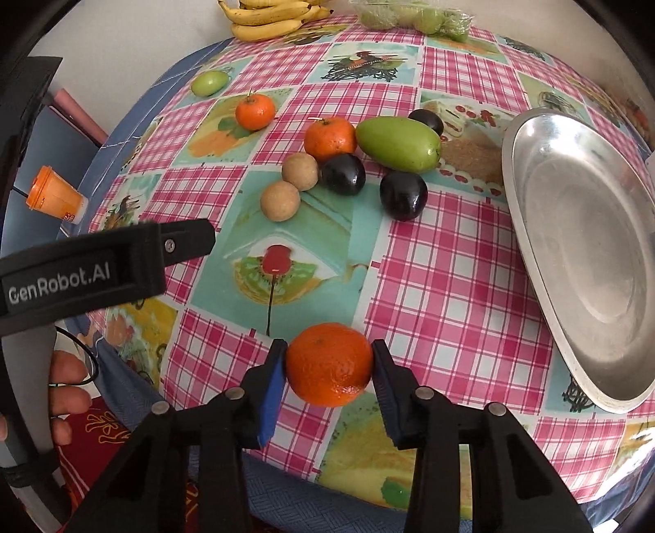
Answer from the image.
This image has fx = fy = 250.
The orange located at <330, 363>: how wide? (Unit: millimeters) roughly 37 millimetres
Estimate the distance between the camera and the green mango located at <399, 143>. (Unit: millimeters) roughly 126 millimetres
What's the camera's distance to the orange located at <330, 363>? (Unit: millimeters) roughly 94 millimetres
